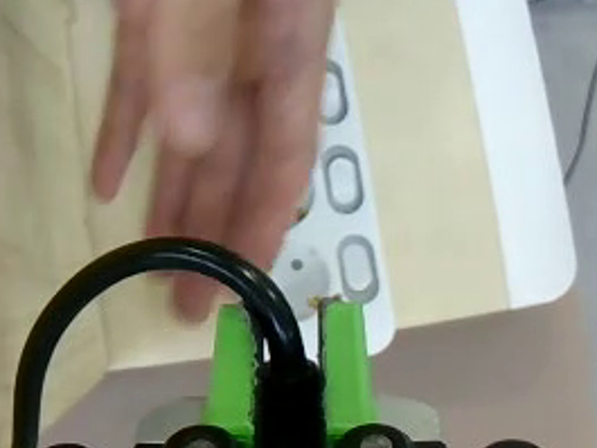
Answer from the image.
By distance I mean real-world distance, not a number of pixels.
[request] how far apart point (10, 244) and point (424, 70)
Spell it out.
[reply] ten inches
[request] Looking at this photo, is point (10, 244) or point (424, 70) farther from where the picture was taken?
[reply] point (424, 70)
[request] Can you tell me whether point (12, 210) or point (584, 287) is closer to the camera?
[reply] point (12, 210)
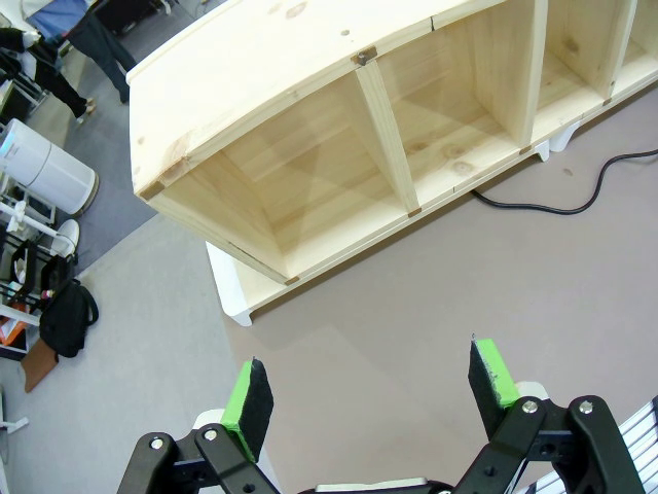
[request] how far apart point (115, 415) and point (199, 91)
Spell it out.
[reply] seventy-five inches
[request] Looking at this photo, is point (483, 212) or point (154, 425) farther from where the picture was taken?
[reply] point (154, 425)
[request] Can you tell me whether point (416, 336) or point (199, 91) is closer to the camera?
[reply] point (199, 91)
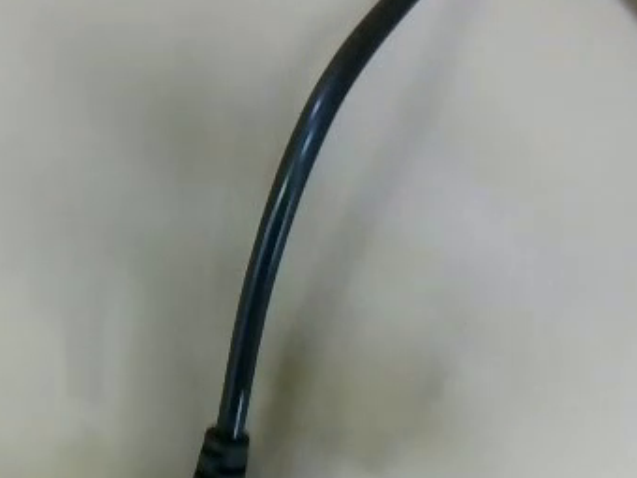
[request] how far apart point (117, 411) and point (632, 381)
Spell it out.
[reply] six inches
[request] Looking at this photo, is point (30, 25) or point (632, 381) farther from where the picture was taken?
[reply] point (632, 381)
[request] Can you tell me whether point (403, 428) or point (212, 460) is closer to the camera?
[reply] point (212, 460)
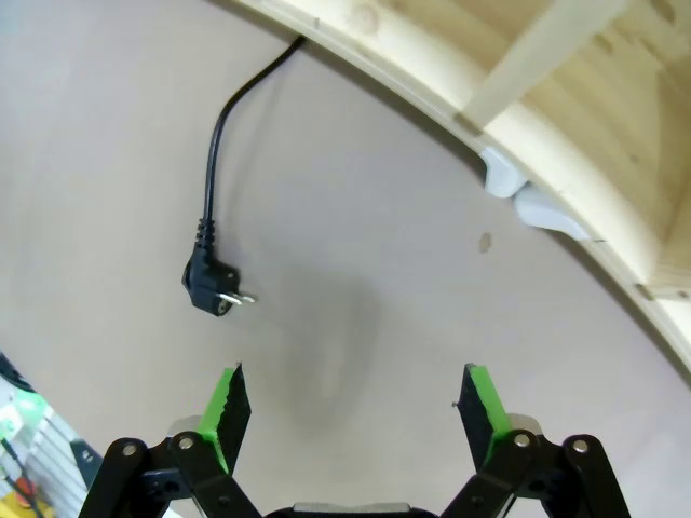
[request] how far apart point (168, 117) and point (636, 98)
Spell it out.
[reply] fifteen inches
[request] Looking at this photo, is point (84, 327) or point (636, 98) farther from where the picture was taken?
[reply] point (84, 327)
